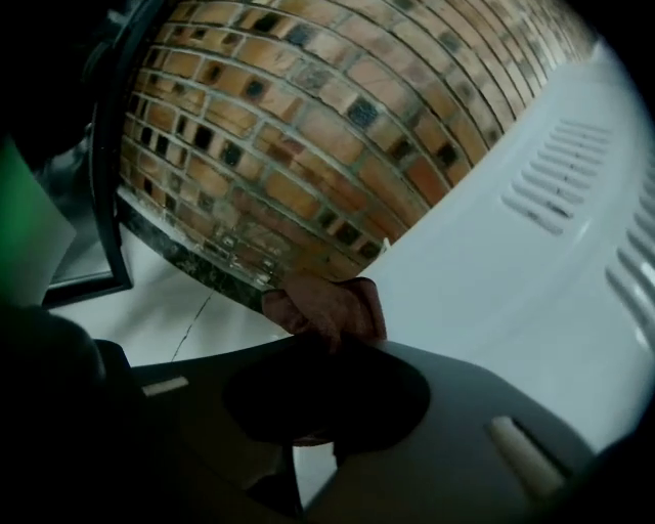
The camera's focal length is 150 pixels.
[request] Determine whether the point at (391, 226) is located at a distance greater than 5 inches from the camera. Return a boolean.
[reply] true
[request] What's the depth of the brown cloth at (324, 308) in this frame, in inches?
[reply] about 4.3 inches
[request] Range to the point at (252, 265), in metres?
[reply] about 0.369 metres
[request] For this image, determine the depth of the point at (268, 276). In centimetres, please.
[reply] about 38.9 centimetres
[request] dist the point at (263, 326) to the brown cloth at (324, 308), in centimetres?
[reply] about 43.0 centimetres
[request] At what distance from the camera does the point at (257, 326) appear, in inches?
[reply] about 16.9 inches
